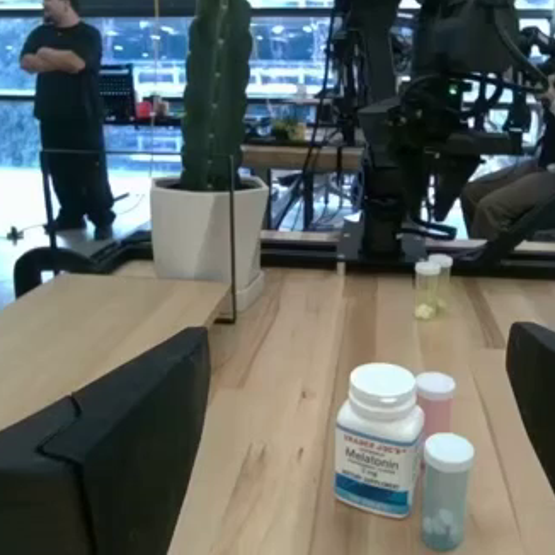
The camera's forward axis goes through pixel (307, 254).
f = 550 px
Using the camera axes x right, y down, z forward, what are the x, y, z coordinates of the white bottle in centimetres?
Answer:
4.1, 9.2, 31.2
